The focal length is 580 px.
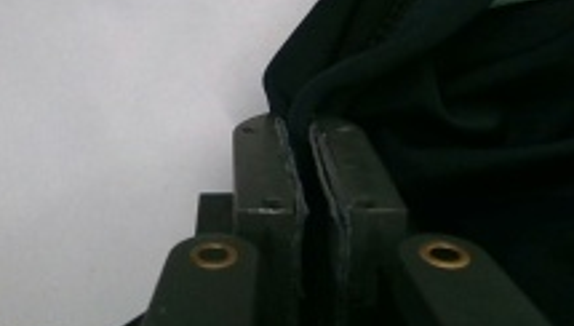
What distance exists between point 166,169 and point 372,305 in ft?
0.19

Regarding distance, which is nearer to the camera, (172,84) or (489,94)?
(489,94)

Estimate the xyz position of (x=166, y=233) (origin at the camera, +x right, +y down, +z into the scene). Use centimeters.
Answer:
(-2.4, 1.4, 11.5)

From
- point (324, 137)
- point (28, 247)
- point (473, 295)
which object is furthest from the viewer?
point (28, 247)

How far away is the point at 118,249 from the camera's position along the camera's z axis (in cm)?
11.4

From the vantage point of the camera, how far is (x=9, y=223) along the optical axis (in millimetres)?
115

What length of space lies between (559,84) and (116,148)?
8.5 centimetres

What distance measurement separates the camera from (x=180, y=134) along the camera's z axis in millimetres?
122

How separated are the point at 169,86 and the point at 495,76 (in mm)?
67

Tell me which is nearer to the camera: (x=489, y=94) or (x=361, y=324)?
(x=361, y=324)

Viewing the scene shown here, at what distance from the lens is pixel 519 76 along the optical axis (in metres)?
0.10

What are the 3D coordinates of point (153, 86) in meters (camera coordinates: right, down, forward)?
(-0.030, -0.017, 0.126)

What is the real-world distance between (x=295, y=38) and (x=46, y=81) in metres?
0.06

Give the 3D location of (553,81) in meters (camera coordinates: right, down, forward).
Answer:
(0.043, -0.014, 0.098)

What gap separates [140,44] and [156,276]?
53 mm

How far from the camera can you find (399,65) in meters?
0.10

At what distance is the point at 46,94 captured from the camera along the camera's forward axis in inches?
4.92

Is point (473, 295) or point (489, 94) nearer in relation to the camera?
point (473, 295)

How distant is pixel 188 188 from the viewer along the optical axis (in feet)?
0.39

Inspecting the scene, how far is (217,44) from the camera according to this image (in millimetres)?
130

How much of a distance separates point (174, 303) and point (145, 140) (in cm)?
6.6

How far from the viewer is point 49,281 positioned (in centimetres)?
11.1

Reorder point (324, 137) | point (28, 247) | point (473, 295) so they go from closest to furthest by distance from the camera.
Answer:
point (473, 295)
point (324, 137)
point (28, 247)
